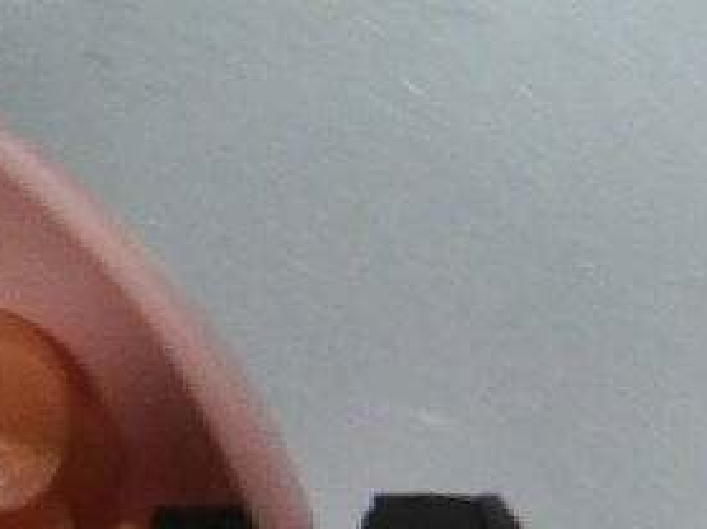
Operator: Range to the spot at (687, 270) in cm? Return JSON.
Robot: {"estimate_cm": 26.7}
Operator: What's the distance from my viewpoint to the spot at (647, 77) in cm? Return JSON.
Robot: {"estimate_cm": 27.7}
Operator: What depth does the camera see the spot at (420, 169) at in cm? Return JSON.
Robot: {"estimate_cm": 28.4}
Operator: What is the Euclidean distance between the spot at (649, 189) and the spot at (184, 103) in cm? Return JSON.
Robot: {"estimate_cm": 11.1}
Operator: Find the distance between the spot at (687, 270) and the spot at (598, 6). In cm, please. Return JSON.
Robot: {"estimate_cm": 6.3}
